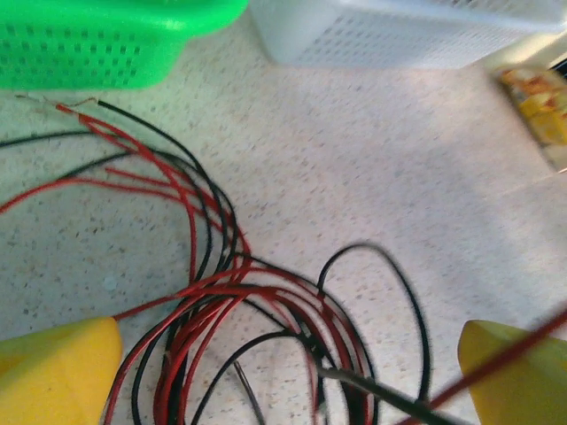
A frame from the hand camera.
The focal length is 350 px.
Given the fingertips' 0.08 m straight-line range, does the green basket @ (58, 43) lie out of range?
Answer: Yep
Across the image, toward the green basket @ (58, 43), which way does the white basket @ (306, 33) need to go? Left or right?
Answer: Left
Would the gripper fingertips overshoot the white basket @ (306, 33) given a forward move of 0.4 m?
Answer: Yep
